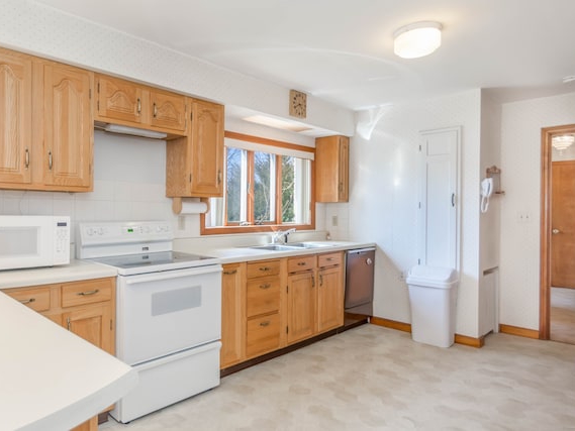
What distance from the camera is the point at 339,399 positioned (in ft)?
8.53

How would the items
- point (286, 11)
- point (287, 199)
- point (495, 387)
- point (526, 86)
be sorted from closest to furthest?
point (286, 11) < point (495, 387) < point (526, 86) < point (287, 199)

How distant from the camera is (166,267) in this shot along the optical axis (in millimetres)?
2433

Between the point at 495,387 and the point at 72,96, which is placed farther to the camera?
the point at 495,387

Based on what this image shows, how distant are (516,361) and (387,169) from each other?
2159 millimetres

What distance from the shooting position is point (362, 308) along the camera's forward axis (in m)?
4.24

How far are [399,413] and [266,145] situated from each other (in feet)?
8.89

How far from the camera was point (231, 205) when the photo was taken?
3865mm

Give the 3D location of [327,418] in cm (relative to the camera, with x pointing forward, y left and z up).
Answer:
(236, -24, -121)

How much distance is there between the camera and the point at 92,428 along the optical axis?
1.17 meters

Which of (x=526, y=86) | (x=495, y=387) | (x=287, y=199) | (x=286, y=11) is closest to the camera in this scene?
(x=286, y=11)

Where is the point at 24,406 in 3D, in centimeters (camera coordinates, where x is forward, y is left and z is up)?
(63, 42, -31)

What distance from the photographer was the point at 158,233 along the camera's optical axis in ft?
9.87

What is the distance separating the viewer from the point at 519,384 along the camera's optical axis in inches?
113

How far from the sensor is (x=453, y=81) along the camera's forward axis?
346 cm

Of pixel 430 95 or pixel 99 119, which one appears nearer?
pixel 99 119

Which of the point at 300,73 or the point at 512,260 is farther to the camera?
the point at 512,260

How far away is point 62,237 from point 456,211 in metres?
3.29

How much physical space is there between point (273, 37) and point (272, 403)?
94.0 inches

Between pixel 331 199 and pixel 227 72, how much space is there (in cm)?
193

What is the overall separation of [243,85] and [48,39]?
145 cm

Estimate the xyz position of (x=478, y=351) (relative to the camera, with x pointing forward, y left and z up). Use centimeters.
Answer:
(354, -170, -121)

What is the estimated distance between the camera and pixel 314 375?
2.96 meters
